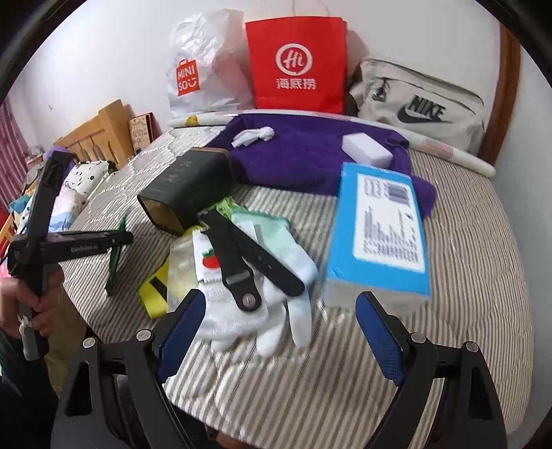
> Which is closer to the camera if you compare the white sponge at (365, 148) and the purple towel at (311, 155)?
the white sponge
> Is the camera closer to the blue tissue pack at (380, 235) than to point (224, 76)?
yes
> What's farther from the viewpoint: point (205, 233) or point (366, 359)?
point (205, 233)
> Which one is closer to the lens, the black strap at (235, 255) or the red bag at (296, 62), in this image?
the black strap
> Depth reading at point (301, 211)? Answer in centimetres. No need to be exact.
about 27 centimetres
